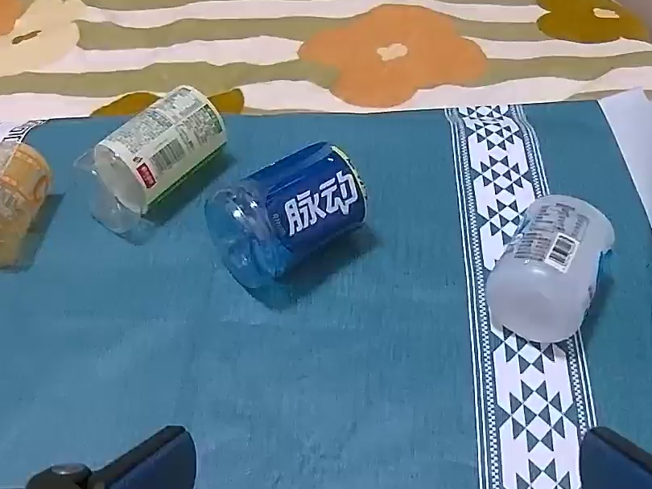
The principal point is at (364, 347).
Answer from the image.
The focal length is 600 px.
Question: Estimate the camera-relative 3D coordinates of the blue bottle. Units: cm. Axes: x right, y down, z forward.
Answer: (-6.1, -4.1, 33.7)

